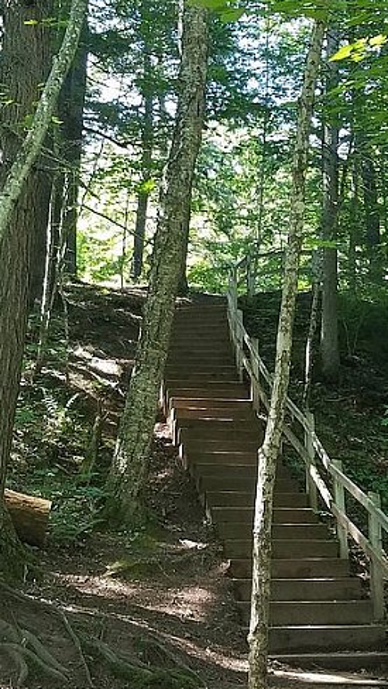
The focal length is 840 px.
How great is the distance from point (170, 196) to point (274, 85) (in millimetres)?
8140

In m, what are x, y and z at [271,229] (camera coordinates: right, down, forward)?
(1.94, -2.87, 20.70)

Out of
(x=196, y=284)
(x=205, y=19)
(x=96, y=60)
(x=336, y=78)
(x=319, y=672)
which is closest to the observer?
(x=319, y=672)

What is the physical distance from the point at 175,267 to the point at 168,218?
78 centimetres

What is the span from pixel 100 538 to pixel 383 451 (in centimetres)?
517

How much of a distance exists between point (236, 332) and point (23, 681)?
10350 millimetres

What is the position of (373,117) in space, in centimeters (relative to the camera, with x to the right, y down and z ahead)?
(139, -176, 636)

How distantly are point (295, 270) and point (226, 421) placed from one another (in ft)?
28.3

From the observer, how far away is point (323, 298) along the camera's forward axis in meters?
14.3

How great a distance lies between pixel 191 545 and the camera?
31.7 feet

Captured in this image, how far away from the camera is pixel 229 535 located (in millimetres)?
9773

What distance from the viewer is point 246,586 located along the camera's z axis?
29.1 ft

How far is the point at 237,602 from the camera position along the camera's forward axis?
341 inches

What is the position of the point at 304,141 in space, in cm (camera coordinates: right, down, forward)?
(52, -96, 390)

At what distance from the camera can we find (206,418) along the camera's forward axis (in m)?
12.5

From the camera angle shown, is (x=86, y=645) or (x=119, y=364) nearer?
(x=86, y=645)

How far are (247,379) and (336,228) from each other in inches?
118

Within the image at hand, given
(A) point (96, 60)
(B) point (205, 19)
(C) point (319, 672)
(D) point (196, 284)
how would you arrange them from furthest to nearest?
(D) point (196, 284), (A) point (96, 60), (B) point (205, 19), (C) point (319, 672)

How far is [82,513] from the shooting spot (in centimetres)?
965

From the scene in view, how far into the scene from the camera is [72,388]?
12.7 m

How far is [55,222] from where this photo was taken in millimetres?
12815

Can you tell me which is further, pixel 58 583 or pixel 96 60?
pixel 96 60

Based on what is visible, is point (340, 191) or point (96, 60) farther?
point (96, 60)
